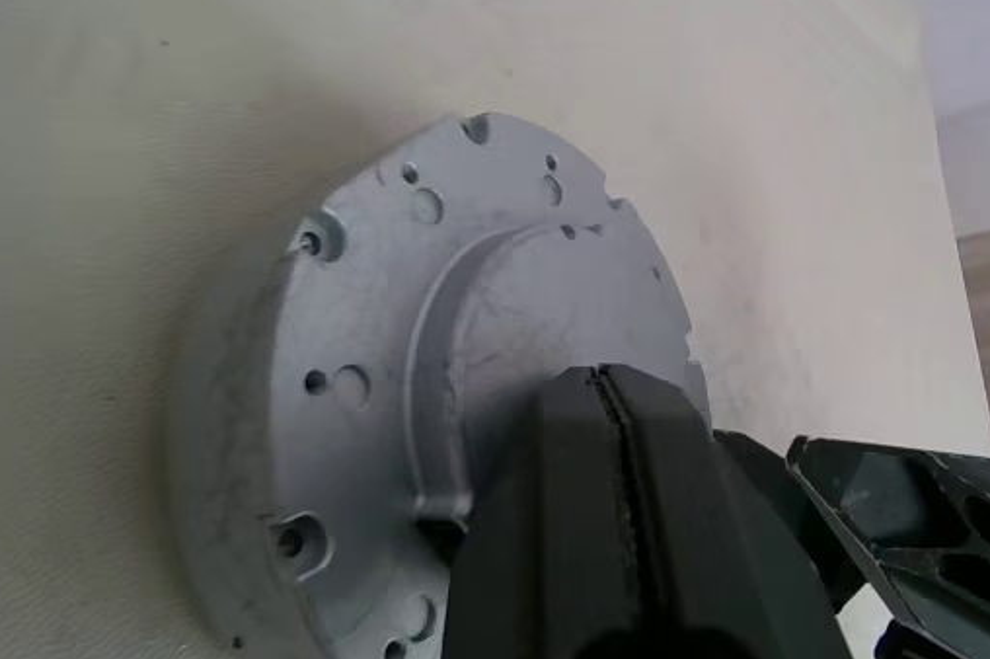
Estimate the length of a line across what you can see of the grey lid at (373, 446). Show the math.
Actual size: about 9.4 cm
Endpoints: (220, 631), (602, 172)
Apparent size = sqrt((602 - 220)^2 + (631 - 172)^2) = 597 px
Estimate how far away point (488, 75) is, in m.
0.174
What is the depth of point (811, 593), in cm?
6.3
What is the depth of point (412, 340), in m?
0.098
